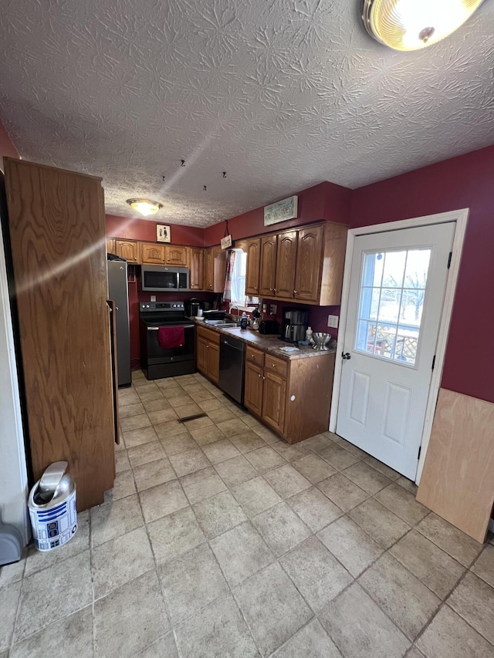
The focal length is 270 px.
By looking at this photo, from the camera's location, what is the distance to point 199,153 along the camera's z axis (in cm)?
197

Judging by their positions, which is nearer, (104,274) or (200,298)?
(104,274)

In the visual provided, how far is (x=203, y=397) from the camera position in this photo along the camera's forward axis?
3574 mm

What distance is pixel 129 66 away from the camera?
1185 millimetres

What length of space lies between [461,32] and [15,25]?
165 centimetres

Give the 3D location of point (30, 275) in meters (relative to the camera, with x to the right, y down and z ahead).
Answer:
(-1.20, -0.30, 1.48)

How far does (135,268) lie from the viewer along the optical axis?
14.4 feet

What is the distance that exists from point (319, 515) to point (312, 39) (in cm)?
253

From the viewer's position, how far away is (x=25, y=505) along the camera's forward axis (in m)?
1.53

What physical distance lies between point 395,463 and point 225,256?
370 cm

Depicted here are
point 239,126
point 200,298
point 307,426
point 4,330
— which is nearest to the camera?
point 4,330

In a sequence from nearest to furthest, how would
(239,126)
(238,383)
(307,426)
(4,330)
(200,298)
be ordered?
(4,330) → (239,126) → (307,426) → (238,383) → (200,298)

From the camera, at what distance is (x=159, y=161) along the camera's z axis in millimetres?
2146

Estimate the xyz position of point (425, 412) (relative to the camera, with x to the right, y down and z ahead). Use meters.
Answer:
(1.39, 0.65, 2.08)

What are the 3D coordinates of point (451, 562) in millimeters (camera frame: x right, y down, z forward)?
(1196, 1365, 1558)

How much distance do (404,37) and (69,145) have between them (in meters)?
2.12

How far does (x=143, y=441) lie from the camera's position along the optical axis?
2.58 meters

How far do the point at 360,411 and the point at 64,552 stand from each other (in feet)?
7.96

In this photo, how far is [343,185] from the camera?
2.46m

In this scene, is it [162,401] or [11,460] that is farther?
[162,401]

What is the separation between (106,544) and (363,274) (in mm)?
2753

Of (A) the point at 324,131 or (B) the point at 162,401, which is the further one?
(B) the point at 162,401

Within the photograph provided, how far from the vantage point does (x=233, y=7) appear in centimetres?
92
